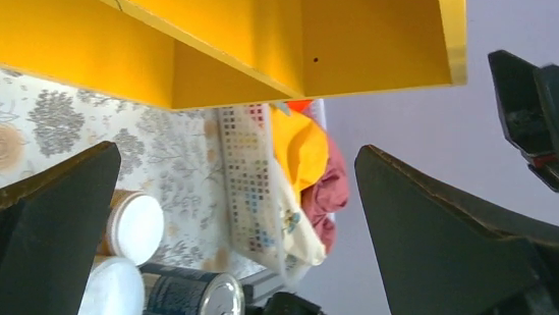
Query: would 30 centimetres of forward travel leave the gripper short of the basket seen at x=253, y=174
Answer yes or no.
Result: No
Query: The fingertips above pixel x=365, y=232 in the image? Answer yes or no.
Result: Yes.
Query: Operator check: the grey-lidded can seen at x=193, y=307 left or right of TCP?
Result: Left for the grey-lidded can seen at x=193, y=307.
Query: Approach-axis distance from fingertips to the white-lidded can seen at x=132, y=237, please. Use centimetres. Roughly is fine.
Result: 5 centimetres in the pointing direction.
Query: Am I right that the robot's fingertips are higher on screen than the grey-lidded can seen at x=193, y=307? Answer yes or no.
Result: Yes.
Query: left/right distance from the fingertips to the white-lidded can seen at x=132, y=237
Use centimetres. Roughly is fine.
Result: 9 centimetres left, more or less.
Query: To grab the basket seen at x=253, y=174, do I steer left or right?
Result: The basket seen at x=253, y=174? right.
